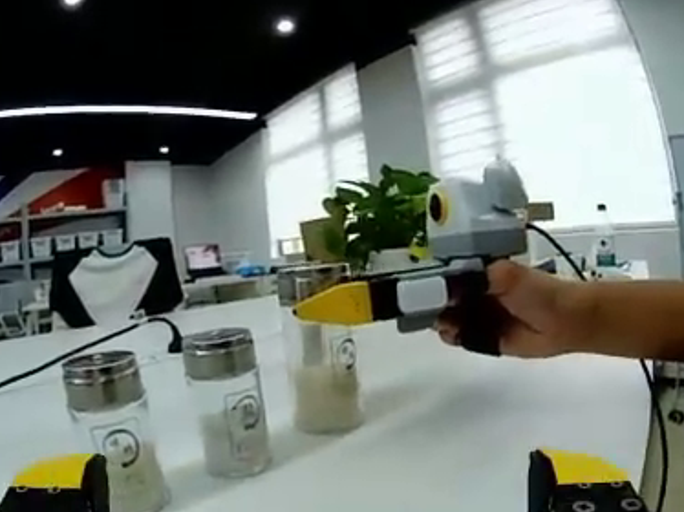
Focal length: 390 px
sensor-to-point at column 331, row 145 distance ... 11.8 feet
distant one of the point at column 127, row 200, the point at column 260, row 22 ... the point at column 127, row 200
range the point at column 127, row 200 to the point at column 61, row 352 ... 15.4 feet
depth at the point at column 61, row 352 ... 1.9 feet
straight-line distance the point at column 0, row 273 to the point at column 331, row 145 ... 13.7 feet
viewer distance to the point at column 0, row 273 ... 10.8 feet
